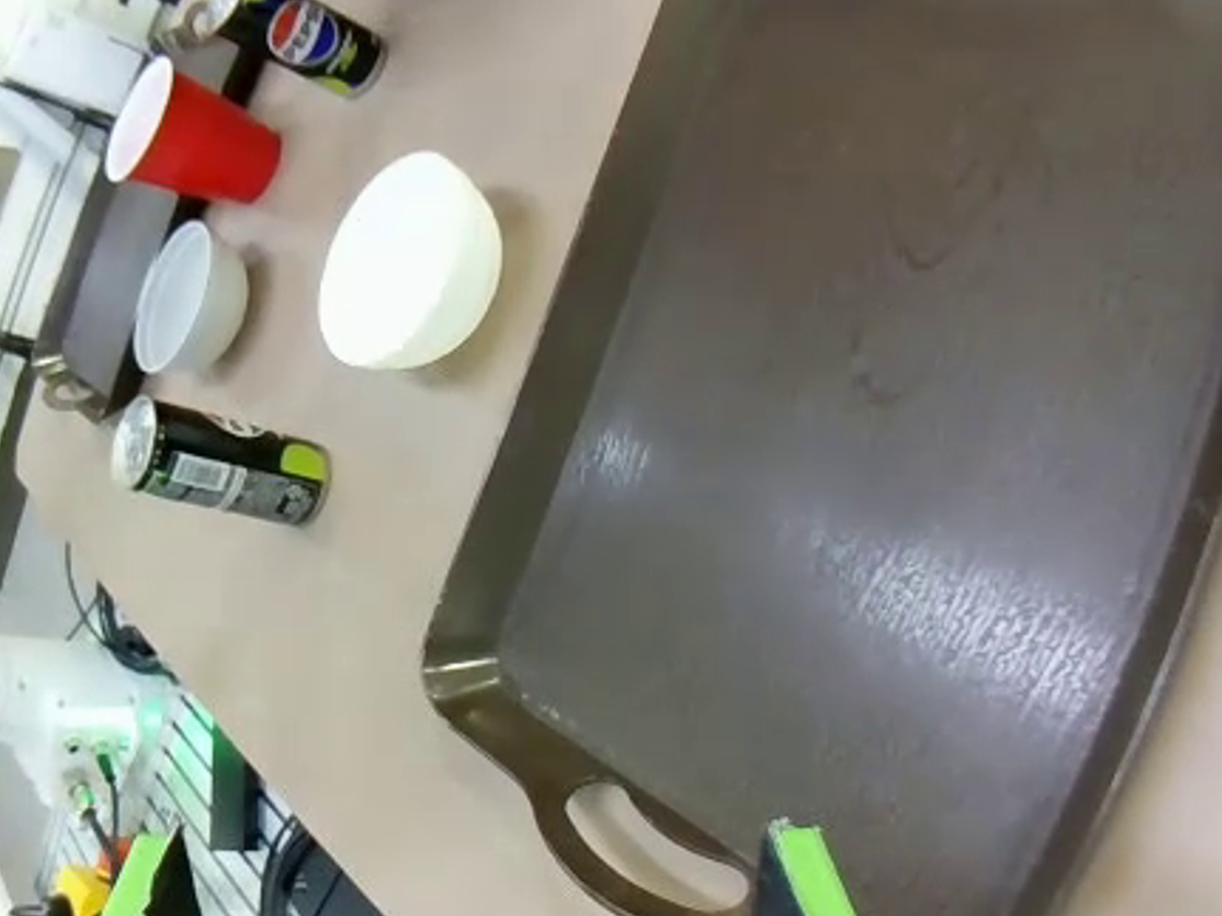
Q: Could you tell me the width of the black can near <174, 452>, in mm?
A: 48 mm wide.
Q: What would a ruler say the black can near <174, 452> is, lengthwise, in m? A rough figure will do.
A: It's about 0.12 m long.
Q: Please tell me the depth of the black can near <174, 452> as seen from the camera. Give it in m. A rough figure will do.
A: Roughly 0.52 m from the viewpoint.
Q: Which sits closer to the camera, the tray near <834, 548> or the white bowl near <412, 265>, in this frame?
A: The nearer one is the tray.
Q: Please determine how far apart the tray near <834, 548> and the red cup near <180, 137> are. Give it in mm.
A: roughly 548 mm
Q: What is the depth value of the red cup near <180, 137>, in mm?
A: 666 mm from the camera.
